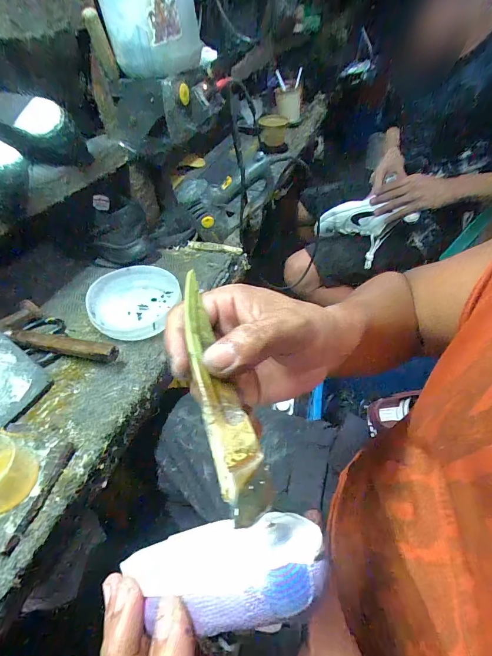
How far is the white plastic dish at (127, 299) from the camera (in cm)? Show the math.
Edge pixels: (84, 300), (180, 300)
Real span across the view ≈ 16.0 cm
Span in pixels = 180 − 84 = 96 px
Focal length ≈ 330 px
Depth = focal length × real span ÷ span in pixels = 330 × 16.0 ÷ 96 = 55.0 cm
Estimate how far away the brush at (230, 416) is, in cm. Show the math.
Edge pixels: (191, 270), (255, 522)
Real span across the view ≈ 13.2 cm
Span in pixels = √((255 − 191)² + (522 − 270)²) = 260 px
Depth = focal length × real span ÷ span in pixels = 330 × 13.2 ÷ 260 = 16.8 cm
